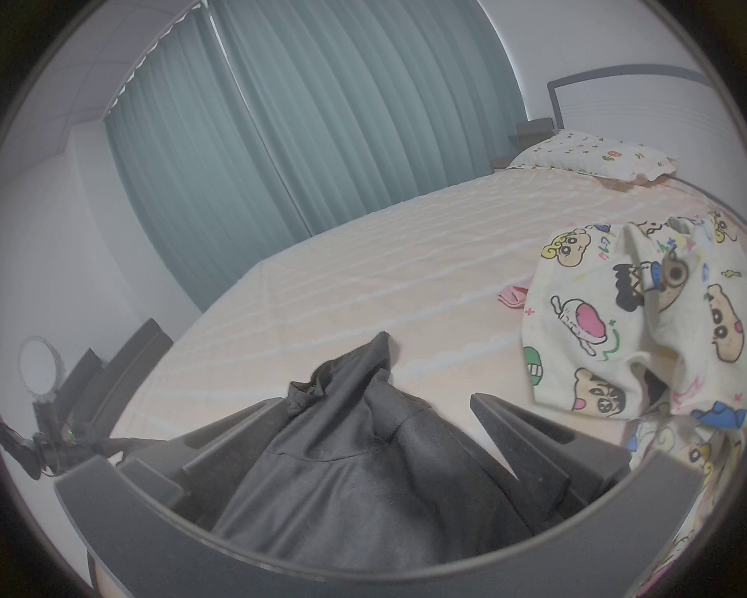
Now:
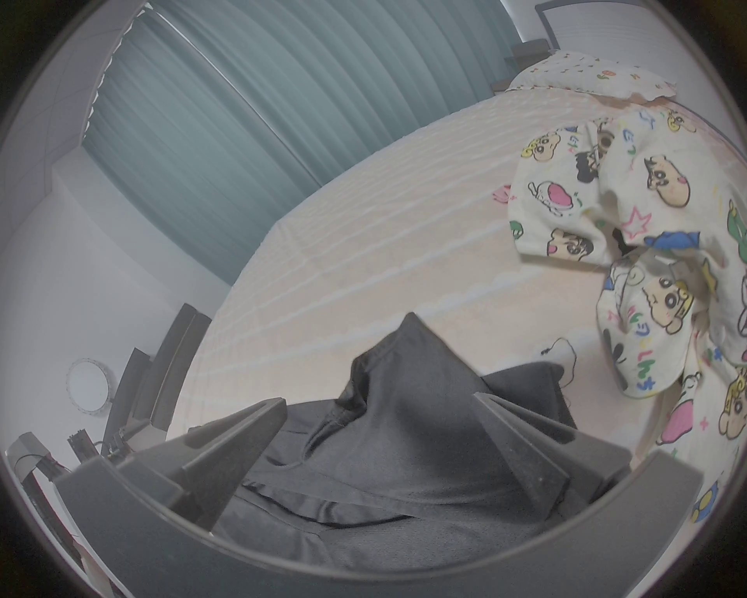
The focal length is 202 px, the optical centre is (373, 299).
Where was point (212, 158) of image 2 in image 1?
[214, 180]
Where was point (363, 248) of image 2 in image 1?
[336, 331]
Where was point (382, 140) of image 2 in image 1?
[380, 201]
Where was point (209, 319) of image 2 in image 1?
[171, 341]
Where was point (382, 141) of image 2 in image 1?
[379, 203]
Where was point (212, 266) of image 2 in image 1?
[188, 287]
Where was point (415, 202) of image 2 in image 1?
[404, 284]
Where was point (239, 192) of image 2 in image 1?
[232, 222]
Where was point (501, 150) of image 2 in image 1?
[505, 235]
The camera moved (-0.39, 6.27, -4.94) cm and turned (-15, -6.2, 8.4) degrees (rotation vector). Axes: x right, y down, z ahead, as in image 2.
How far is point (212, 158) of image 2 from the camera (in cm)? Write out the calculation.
Same point in image 1: (214, 180)
Lens distortion: too large to triangulate
Estimated depth ~ 102.7 cm
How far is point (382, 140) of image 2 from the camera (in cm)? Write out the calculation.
Same point in image 1: (380, 201)
Lens distortion: too large to triangulate
Estimated depth ~ 103.5 cm
